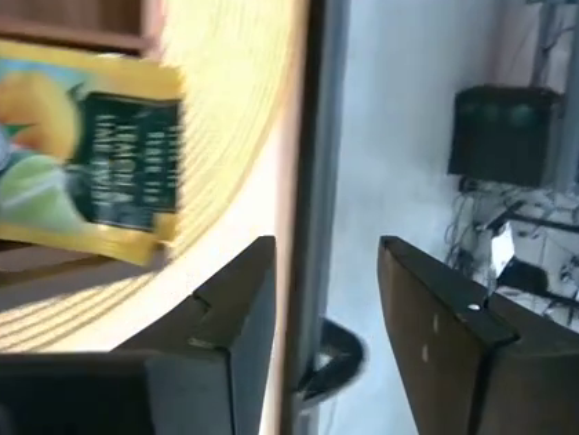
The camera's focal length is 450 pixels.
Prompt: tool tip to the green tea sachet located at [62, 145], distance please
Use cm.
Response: 9.1 centimetres

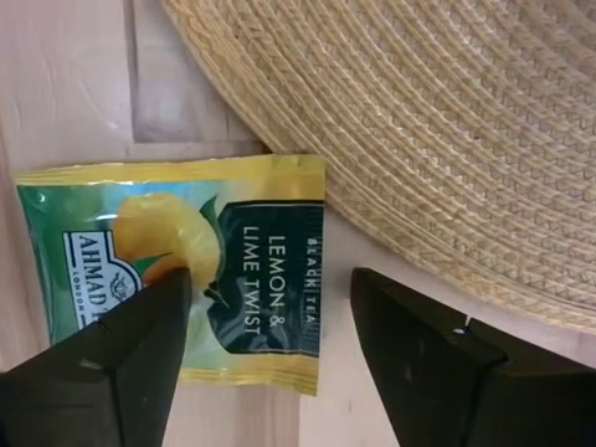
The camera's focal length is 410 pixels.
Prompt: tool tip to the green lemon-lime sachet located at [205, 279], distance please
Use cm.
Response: 2.0 centimetres

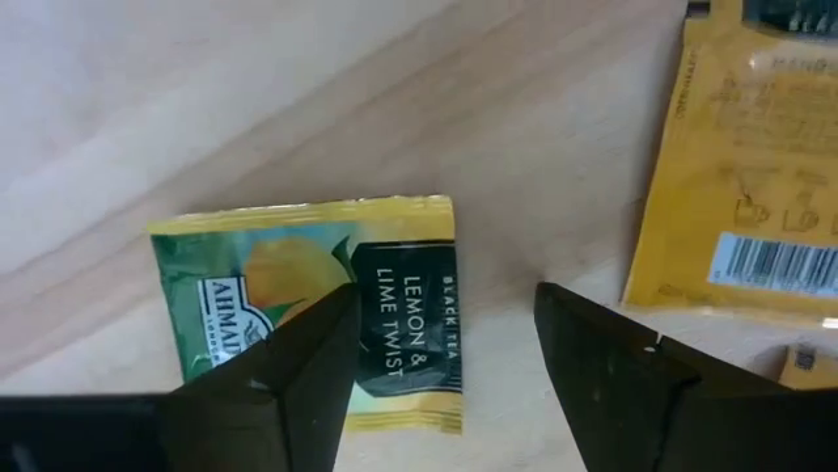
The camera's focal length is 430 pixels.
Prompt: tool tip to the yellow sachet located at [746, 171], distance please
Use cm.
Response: 7.2 centimetres

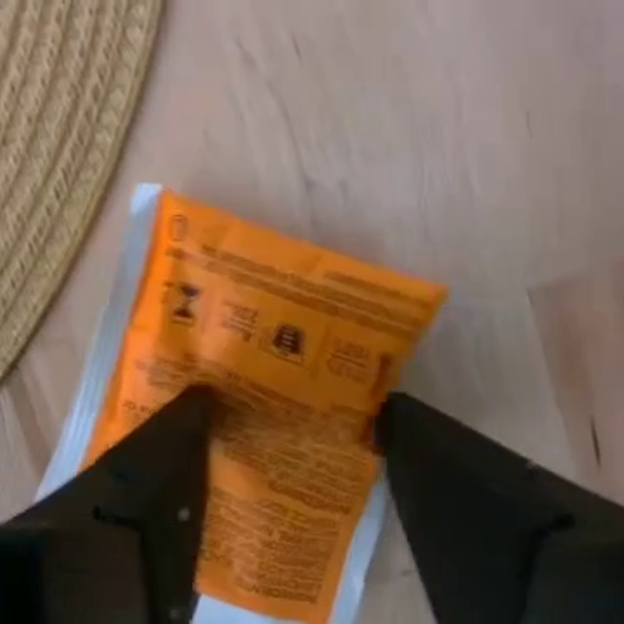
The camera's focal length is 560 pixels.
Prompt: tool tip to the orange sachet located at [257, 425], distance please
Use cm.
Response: 1.1 centimetres

